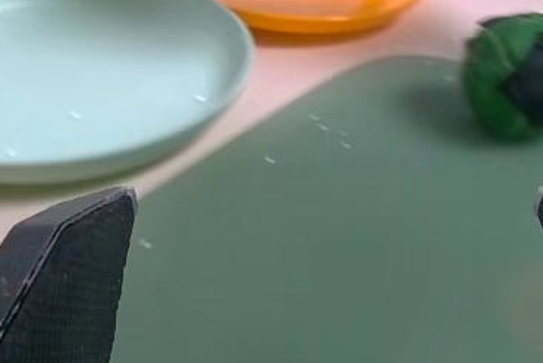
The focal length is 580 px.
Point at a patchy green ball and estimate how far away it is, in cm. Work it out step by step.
Location: (527, 69)
Edges: (528, 13), (528, 137)
Size in pixels = 137 - 13 = 124 px
True size ~ 5.6 cm
Distance from the camera = focal length * true size / size in pixels = 580 * 5.6 / 124 = 26.2 cm
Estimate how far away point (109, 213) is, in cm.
8.9
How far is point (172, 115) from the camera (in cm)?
28.1
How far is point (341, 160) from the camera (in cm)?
26.1
